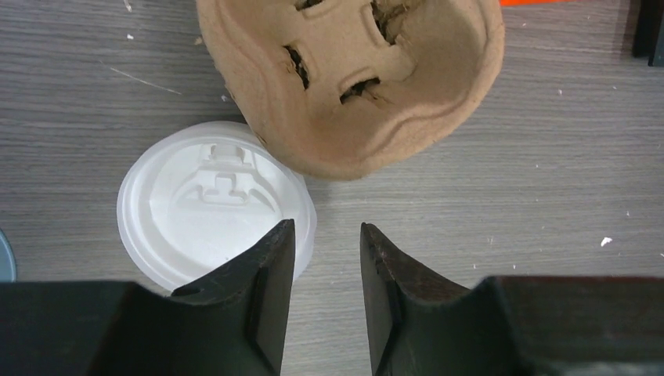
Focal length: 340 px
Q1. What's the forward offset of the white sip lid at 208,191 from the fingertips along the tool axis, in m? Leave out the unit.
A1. 0.023

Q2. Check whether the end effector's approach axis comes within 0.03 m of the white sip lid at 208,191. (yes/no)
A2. no

